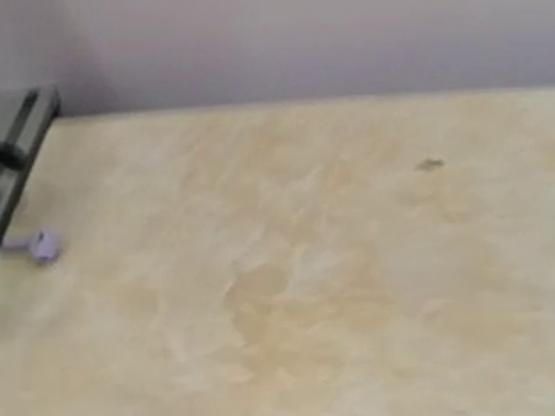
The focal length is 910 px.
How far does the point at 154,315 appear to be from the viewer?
39.2 centimetres

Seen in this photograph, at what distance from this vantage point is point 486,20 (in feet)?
1.918

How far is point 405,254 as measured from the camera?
1.372ft

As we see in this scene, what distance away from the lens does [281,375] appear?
35.3 cm

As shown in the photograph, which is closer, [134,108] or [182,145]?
[182,145]

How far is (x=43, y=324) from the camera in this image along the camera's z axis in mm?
392

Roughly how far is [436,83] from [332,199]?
181 mm

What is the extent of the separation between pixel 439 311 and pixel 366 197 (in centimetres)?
9.8

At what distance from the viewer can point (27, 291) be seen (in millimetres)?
413

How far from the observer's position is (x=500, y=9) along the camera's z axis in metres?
0.581

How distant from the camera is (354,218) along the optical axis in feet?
1.469

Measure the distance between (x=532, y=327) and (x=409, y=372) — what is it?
0.059m

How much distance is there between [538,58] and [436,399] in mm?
333

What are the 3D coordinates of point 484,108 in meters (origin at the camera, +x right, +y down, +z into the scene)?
(0.124, -0.060, 0.542)

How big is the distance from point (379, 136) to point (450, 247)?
116mm

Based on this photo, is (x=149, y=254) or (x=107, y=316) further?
(x=149, y=254)

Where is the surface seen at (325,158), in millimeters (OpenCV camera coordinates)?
(26, -27, 500)

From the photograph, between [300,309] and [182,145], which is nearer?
[300,309]

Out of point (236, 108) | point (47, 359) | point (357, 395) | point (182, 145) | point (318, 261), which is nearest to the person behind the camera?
point (357, 395)

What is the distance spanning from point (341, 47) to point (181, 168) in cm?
15.5

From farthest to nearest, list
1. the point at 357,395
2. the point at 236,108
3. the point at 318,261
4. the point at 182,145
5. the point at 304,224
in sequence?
the point at 236,108, the point at 182,145, the point at 304,224, the point at 318,261, the point at 357,395

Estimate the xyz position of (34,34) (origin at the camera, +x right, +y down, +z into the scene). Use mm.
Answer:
(-159, -116, 586)

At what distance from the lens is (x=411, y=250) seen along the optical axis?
42.1 cm
